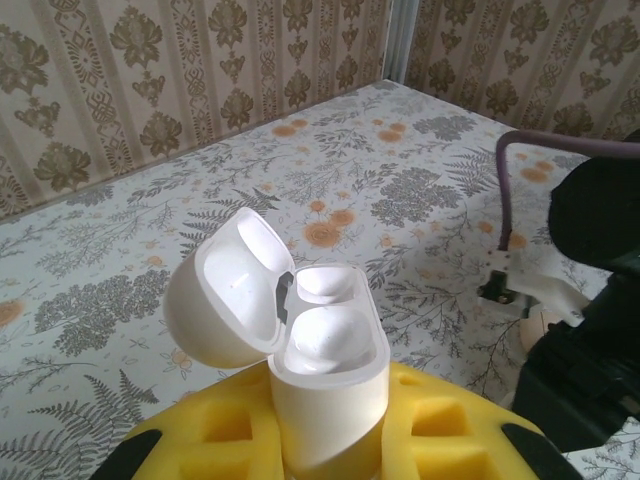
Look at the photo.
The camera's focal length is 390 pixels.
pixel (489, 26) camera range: 73.5 centimeters
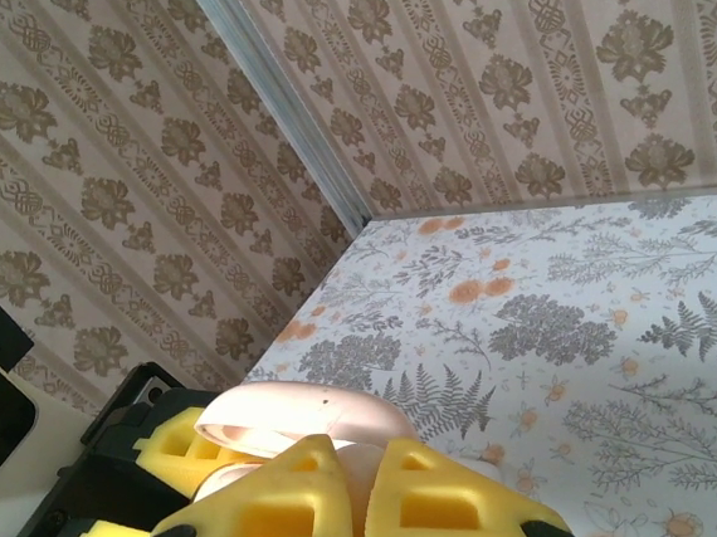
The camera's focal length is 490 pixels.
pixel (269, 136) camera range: 81.3 centimeters
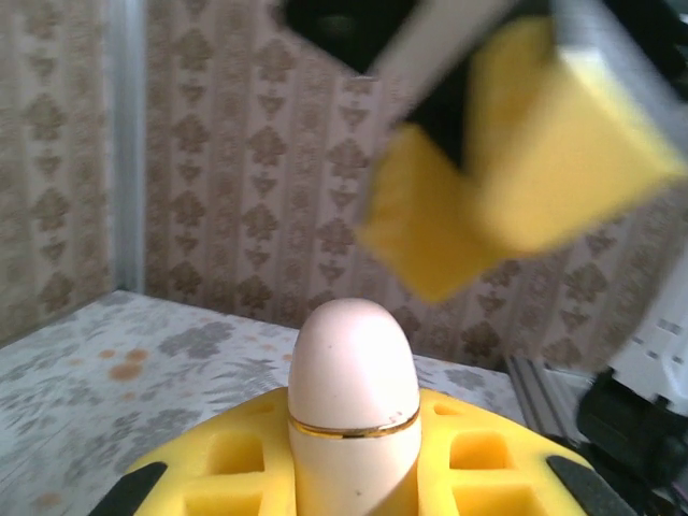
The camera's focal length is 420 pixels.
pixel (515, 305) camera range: 71.3 centimeters
